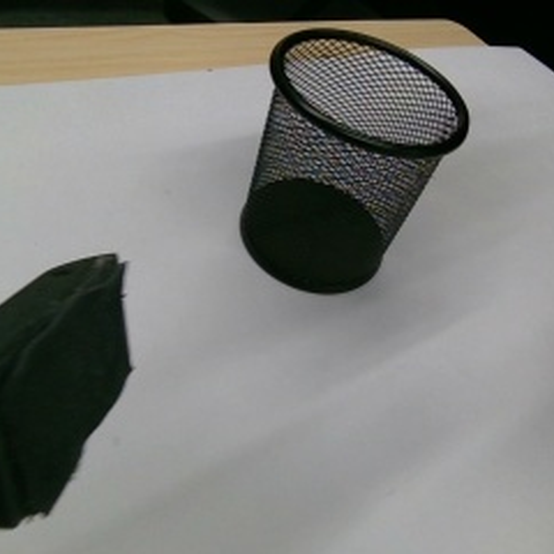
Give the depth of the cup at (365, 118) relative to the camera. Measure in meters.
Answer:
0.258 m.
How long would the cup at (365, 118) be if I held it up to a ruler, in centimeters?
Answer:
12.5 cm.
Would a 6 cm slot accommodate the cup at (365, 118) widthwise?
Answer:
No.
